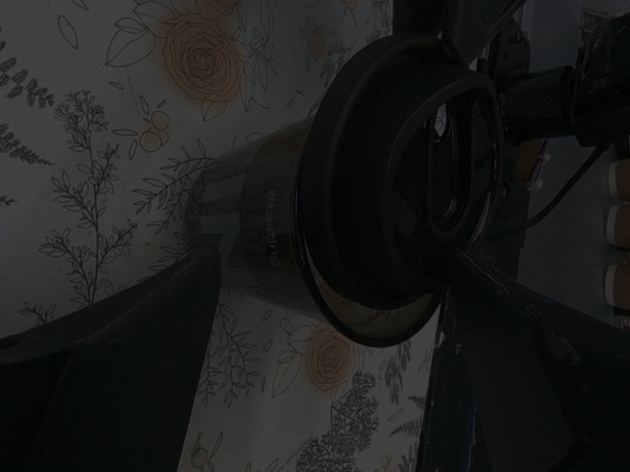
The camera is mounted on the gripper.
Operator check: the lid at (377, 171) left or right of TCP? right
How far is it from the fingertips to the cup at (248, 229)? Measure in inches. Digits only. 1.2
